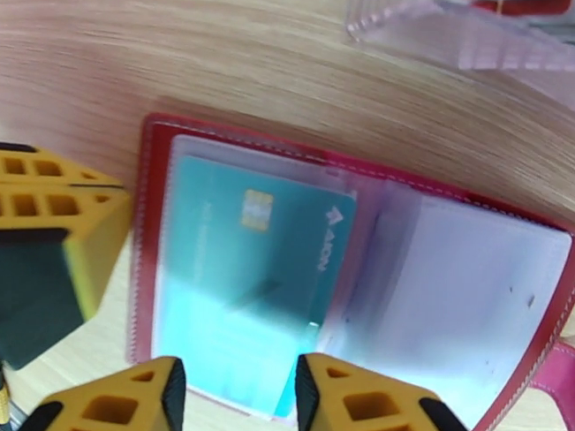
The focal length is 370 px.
> If the camera pans right, will the unpinned card holder at pixel (440, 286) drift toward the middle of the frame?
A: yes
B: no
A
> In photo terms, if a rope tied to the unpinned card holder at pixel (440, 286) is pulled rightwards, does the unpinned card holder at pixel (440, 286) move away from the centre or toward the centre?
A: toward the centre
B: away from the centre
B
